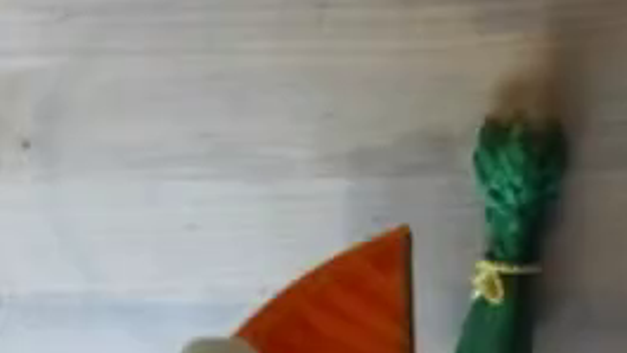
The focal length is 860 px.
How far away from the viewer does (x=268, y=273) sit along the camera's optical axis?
13.89 inches

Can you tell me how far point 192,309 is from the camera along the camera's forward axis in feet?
1.182

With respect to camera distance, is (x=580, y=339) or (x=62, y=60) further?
(x=62, y=60)

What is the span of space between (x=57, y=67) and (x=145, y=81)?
0.119ft

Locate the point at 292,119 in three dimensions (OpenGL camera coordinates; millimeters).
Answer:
(-8, 22, -348)

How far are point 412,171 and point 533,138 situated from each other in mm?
51

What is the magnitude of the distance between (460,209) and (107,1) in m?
0.161

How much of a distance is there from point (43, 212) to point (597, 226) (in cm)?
22.5

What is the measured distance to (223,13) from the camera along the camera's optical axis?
351mm

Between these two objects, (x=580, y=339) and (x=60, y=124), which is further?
(x=60, y=124)

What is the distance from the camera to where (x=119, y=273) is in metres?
0.365

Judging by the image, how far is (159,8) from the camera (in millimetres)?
356

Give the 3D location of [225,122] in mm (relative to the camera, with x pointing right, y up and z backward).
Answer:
(-34, 21, -353)

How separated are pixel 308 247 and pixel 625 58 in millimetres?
143

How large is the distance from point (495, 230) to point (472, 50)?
0.071 meters

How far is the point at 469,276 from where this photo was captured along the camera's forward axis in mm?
337

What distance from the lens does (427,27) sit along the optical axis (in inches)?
13.24

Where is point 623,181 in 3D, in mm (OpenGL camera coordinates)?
(120, -1, -324)

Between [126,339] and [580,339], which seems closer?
[580,339]

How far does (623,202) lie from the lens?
0.324m

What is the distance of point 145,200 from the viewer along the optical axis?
1.185ft
